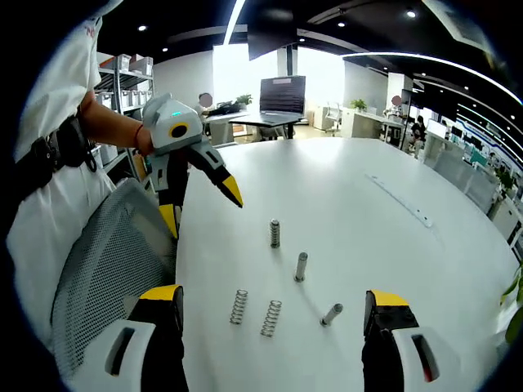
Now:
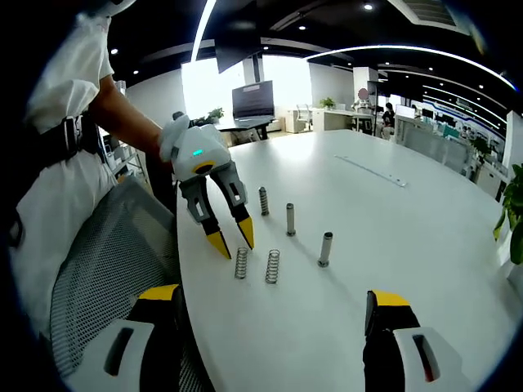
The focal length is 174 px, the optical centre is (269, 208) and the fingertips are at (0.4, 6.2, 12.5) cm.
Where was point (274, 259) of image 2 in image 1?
[275, 309]
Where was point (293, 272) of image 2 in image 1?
[294, 325]
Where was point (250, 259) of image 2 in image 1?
[249, 302]
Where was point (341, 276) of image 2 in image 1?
[342, 339]
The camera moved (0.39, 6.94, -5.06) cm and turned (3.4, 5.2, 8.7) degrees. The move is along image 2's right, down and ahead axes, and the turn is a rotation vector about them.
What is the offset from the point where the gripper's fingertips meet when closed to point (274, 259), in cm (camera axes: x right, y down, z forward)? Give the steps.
Match in image 1: (275, 309)
Lens distortion: too large to triangulate
Depth ~ 24.4 cm
Right of the camera ~ 0.8 cm
Down from the camera ~ 7.3 cm
From the fingertips = (right, down, depth) - fingertips = (0.8, 7.3, 24.4) - (0.4, 6.2, 12.5) = (0.4, 1.1, 11.9) cm
Would closing now pinch that exact spot? no
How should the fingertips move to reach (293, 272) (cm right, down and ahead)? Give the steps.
Match in image 1: (294, 325)
Lens distortion: too large to triangulate
Depth ~ 22.9 cm
Right of the camera ~ 3.4 cm
Down from the camera ~ 8.8 cm
From the fingertips = (right, down, depth) - fingertips = (3.4, 8.8, 22.9) - (0.4, 6.2, 12.5) = (3.0, 2.6, 10.4) cm
Would closing now pinch that exact spot? no
